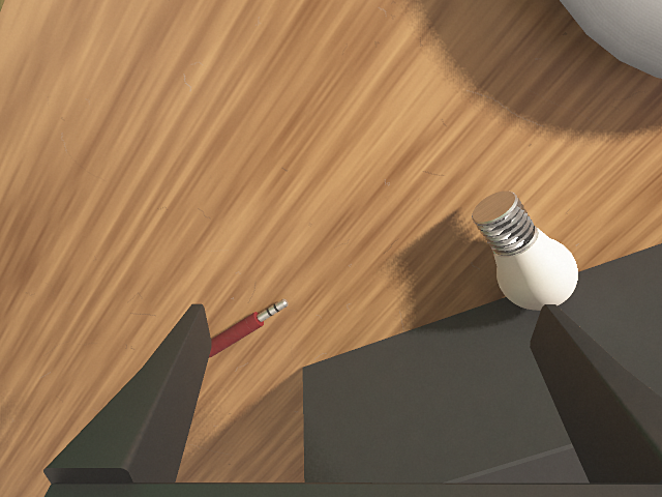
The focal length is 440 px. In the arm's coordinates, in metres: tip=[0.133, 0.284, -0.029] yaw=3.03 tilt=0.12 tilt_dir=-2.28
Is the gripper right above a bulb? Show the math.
Bulb: pixel (524, 254)
Spot straight below the gripper: (346, 222)
Gap right in the picture: about 0.060 m
Gap up in the picture: about -0.004 m
Picture right, in the arm's axes = (cos(yaw), sin(yaw)) = (cos(3.03), sin(3.03)) = (-0.994, 0.111)
Picture up, in the arm's axes = (-sin(yaw), cos(yaw)) = (-0.111, -0.994)
Move = gap right * picture right + gap up * picture up = 0.060 * (-0.994, 0.111) + (-0.004) * (-0.111, -0.994) = (-0.059, 0.011) m
Goal = tip + move = (0.133, 0.284) + (-0.059, 0.011) = (0.074, 0.295) m
Distance to move = sqrt((-0.059)^2 + 0.011^2) = 0.060 m
Lined up (within 0.02 m)? 0.060 >= 0.02, so no
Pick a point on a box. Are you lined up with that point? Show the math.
Box: pixel (474, 388)
Spot straight below the gripper: (346, 222)
Gap right in the picture: about 0.041 m
Gap up in the picture: about -0.047 m
Picture right, in the arm's axes = (cos(yaw), sin(yaw)) = (cos(3.03), sin(3.03)) = (-0.994, 0.111)
Picture up, in the arm's axes = (-sin(yaw), cos(yaw)) = (-0.111, -0.994)
Move = gap right * picture right + gap up * picture up = 0.041 * (-0.994, 0.111) + (-0.047) * (-0.111, -0.994) = (-0.036, 0.051) m
Goal = tip + move = (0.133, 0.284) + (-0.036, 0.051) = (0.097, 0.335) m
Distance to move = sqrt((-0.036)^2 + 0.051^2) = 0.062 m
Lined up (within 0.02 m)? 0.062 >= 0.02, so no
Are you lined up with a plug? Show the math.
Plug: pixel (244, 327)
Spot straight below the gripper: (346, 222)
Gap right in the picture: about -0.041 m
Gap up in the picture: about -0.043 m
Picture right, in the arm's axes = (cos(yaw), sin(yaw)) = (cos(3.03), sin(3.03)) = (-0.994, 0.111)
Picture up, in the arm's axes = (-sin(yaw), cos(yaw)) = (-0.111, -0.994)
Move = gap right * picture right + gap up * picture up = -0.041 * (-0.994, 0.111) + (-0.043) * (-0.111, -0.994) = (0.046, 0.038) m
Goal = tip + move = (0.133, 0.284) + (0.046, 0.038) = (0.179, 0.322) m
Distance to move = sqrt(0.046^2 + 0.038^2) = 0.060 m
Lined up (within 0.02 m)? 0.060 >= 0.02, so no
